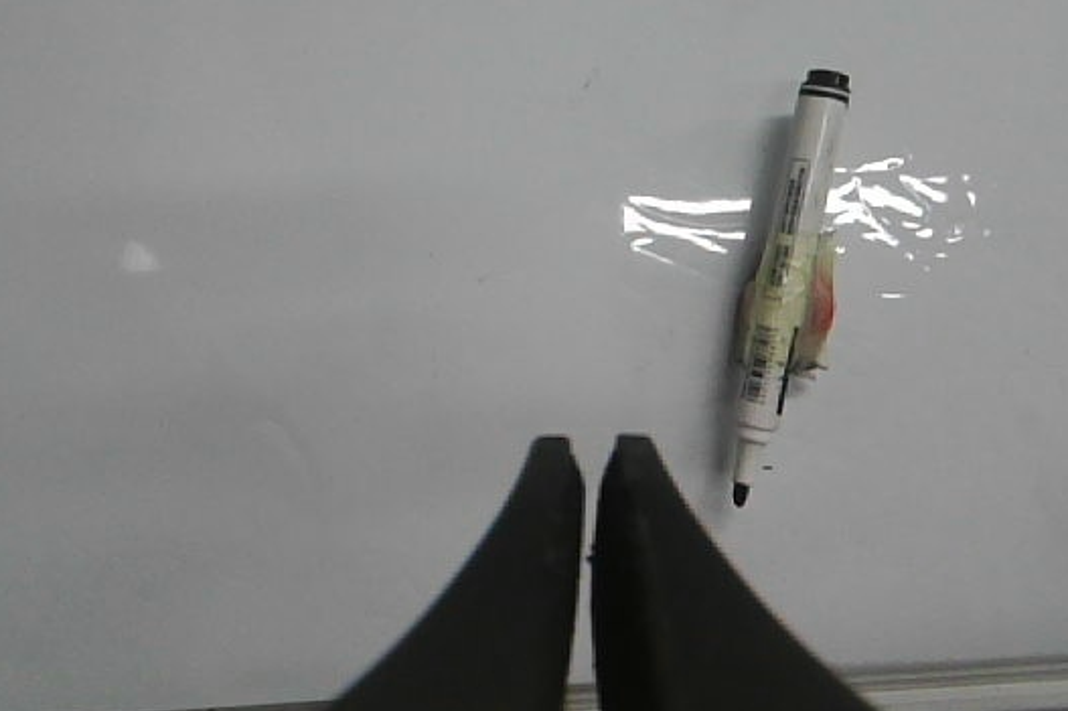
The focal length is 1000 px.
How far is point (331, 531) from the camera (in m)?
0.321
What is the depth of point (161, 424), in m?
0.318
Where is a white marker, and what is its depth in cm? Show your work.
Position in the image: (779, 304)
Opposite edges: (777, 425), (812, 69)
Span in pixels = sqrt((812 - 777)^2 + (425 - 69)^2) = 358 px
Actual span: about 11.0 cm
Depth = focal length * actual span / span in pixels = 1000 * 11.0 / 358 = 30.7 cm
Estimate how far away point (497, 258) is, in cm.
32.5
